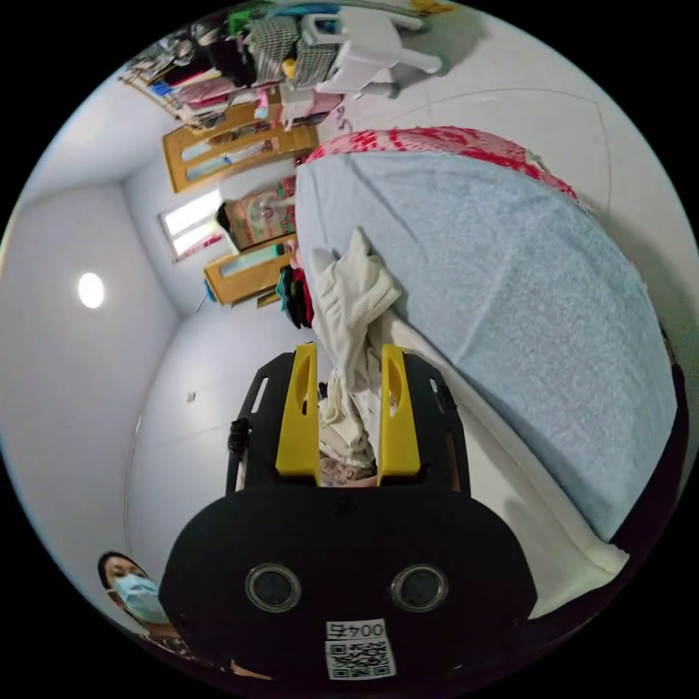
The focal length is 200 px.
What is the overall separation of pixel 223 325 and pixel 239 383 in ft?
3.447

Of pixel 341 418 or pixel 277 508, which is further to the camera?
pixel 341 418

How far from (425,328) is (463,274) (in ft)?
0.188

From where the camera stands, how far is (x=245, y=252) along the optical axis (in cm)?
200.4

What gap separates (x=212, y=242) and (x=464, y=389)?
10.429 ft

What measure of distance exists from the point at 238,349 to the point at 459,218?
2138mm

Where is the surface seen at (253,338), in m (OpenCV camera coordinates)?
(-0.992, -0.193, 1.945)

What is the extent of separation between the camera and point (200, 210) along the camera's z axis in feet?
6.061

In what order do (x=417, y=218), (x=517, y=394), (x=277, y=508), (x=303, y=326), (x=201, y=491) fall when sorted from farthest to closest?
(x=303, y=326)
(x=201, y=491)
(x=417, y=218)
(x=517, y=394)
(x=277, y=508)

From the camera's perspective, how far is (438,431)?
0.236 feet

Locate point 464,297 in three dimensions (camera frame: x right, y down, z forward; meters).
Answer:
(0.062, -0.032, 0.096)

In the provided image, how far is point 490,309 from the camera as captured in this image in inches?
3.20

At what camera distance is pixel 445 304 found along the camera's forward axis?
0.373 ft

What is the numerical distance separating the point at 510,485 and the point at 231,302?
291.2 centimetres

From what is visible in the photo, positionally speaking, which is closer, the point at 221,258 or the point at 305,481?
the point at 305,481

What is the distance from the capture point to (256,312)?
2.258 m

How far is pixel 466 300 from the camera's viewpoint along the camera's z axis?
96 mm

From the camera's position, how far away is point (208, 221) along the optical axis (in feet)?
6.548

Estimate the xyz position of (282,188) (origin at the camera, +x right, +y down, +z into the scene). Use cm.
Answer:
(-71.0, -177.9, 165.7)

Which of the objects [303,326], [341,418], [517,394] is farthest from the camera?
[303,326]

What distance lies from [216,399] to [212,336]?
97.7 cm

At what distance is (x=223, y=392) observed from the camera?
1.544 m

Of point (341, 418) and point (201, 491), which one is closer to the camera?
point (341, 418)
